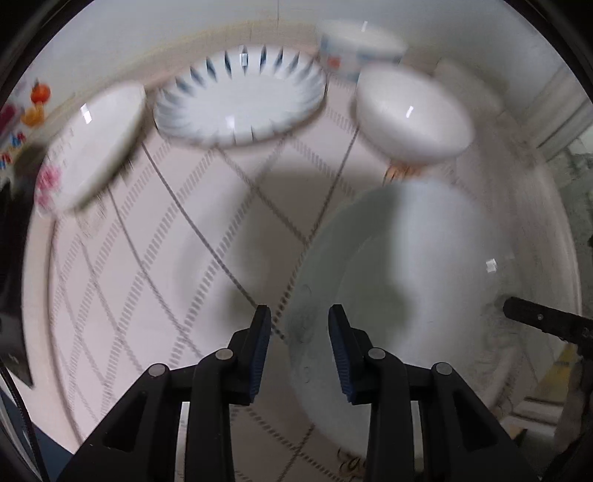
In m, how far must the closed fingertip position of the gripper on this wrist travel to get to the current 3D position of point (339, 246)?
0.052

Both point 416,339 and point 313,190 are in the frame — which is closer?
point 416,339

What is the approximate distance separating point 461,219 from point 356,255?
0.363 ft

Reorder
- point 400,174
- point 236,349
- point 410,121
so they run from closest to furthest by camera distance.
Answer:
point 236,349, point 410,121, point 400,174

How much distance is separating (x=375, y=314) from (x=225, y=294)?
0.386ft

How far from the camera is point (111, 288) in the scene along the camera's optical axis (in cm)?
16.8

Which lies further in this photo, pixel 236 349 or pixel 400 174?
pixel 400 174

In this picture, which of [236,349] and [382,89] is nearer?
[236,349]

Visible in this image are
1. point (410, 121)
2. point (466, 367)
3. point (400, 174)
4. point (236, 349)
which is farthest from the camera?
point (400, 174)

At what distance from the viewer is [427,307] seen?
0.530ft

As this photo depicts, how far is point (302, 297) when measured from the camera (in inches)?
5.64

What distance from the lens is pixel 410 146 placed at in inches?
7.25

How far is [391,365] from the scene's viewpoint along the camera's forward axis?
6.6 centimetres

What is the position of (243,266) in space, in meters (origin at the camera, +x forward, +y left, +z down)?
(0.182, 0.045, 0.011)

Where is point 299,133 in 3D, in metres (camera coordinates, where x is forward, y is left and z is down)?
(0.221, -0.001, -0.127)

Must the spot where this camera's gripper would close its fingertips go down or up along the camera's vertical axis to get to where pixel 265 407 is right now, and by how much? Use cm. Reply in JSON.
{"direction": "down", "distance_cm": 9.3}

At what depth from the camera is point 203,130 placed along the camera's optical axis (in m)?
0.219

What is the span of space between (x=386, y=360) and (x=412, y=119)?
22.2 cm

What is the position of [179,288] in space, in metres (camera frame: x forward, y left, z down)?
(0.174, 0.102, 0.031)

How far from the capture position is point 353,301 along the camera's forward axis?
0.153 m

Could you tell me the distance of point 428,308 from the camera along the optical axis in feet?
0.529

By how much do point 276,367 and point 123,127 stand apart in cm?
33.9

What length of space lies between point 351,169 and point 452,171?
0.462 feet

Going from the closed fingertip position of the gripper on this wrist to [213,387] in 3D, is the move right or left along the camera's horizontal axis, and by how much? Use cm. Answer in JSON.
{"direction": "left", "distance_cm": 2.6}

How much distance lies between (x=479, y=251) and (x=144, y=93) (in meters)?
0.461

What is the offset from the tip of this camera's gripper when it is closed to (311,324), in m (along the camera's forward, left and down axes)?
(0.011, -0.009, 0.012)

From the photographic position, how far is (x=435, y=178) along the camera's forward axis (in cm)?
21.7
